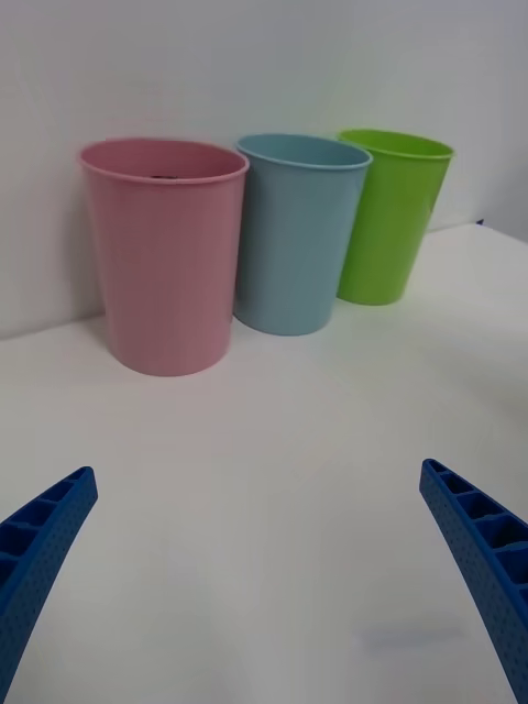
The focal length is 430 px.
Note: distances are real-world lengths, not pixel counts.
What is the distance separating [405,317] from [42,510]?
0.610 metres

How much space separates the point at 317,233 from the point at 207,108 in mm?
201

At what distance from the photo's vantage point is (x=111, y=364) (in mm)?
509

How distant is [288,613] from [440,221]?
87.9 centimetres

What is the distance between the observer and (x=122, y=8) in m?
0.417

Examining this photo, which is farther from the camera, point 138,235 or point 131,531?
point 138,235

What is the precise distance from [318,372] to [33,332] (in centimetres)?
36.2

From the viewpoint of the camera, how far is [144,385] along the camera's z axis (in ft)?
1.599

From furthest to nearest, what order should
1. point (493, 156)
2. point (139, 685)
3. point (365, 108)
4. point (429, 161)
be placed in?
point (493, 156) → point (365, 108) → point (429, 161) → point (139, 685)

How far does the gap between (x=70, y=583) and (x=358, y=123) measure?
26.99 inches

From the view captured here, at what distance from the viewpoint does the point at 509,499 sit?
1.298 ft

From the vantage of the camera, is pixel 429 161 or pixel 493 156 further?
pixel 493 156

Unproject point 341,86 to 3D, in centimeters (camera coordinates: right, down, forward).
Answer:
(11.1, -37.6, 60.1)

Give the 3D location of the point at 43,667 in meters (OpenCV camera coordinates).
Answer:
(-0.138, 0.197, 0.269)

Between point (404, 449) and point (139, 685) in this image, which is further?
point (404, 449)

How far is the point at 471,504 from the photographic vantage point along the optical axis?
128 millimetres

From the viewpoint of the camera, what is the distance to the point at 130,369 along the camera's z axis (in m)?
0.506

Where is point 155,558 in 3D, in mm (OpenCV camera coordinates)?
(-82, 157, 331)

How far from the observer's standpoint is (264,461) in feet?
1.366

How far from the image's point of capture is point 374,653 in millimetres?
290

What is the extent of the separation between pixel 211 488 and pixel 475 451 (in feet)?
0.897

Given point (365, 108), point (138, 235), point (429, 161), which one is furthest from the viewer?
point (365, 108)

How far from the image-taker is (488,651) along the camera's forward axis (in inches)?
11.63
